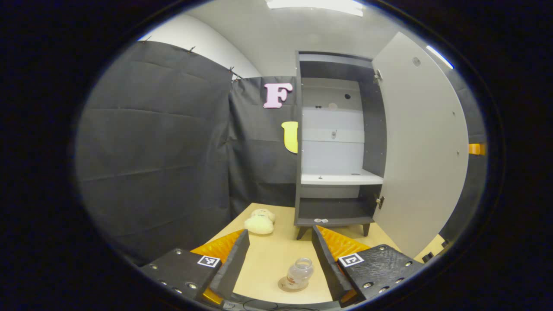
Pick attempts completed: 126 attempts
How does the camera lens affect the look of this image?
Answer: Wide fisheye view with dark, rounded edges.
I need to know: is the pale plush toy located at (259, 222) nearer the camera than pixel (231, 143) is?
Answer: Yes.
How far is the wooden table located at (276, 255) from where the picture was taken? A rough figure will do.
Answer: 19 inches.
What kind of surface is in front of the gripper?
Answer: It is a light, wood-coloured tabletop.
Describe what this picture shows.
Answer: A robot gripper reaches over a light tabletop holding a small clear object and a pale, soft-looking item, with an open grey cabinet and black curtains behind.
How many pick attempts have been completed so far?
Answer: So far, 126 attempts have been completed.
